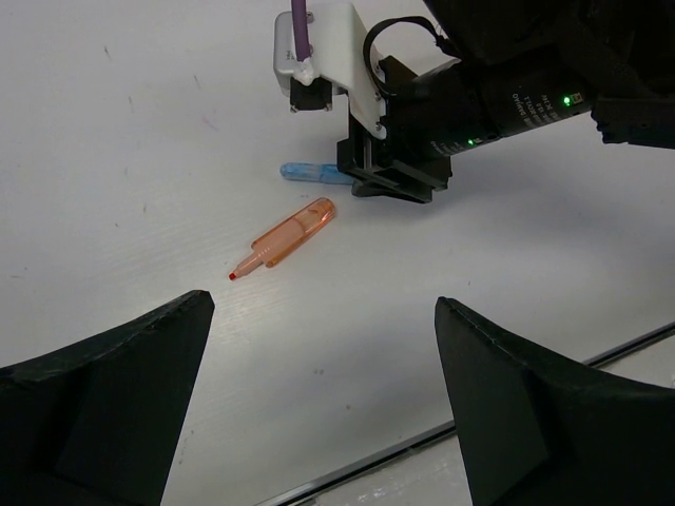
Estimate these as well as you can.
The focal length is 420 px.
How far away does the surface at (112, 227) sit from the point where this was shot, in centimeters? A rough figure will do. 36 centimeters
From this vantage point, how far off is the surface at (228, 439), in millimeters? 346 millimeters
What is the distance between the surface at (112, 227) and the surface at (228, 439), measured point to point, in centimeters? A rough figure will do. 21 centimeters
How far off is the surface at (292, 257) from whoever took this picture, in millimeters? 379 millimeters
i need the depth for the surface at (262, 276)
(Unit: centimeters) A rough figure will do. 37 centimeters
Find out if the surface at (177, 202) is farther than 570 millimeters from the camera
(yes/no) No
